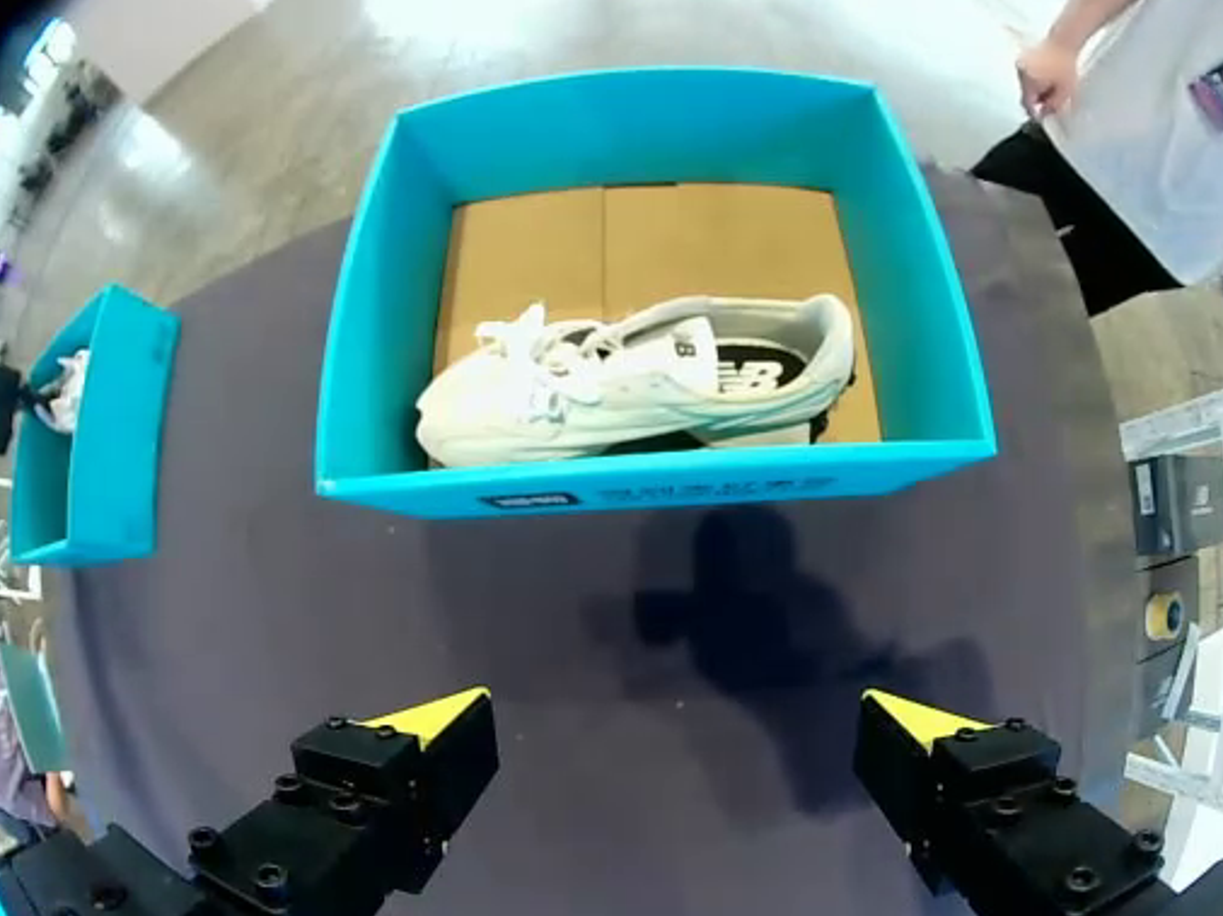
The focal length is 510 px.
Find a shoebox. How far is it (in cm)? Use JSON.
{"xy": [600, 196], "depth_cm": 38.4}
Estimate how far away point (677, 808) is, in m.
0.347
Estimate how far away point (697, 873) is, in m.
0.342
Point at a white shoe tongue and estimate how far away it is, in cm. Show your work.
Pixel: (680, 354)
Endpoints: (610, 355), (716, 355)
Size in pixels = 716 - 610 = 106 px
Physical size ≈ 6.0 cm
Depth = focal length * physical size / size in pixels = 510 * 6.0 / 106 = 28.9 cm
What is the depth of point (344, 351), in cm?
24.2
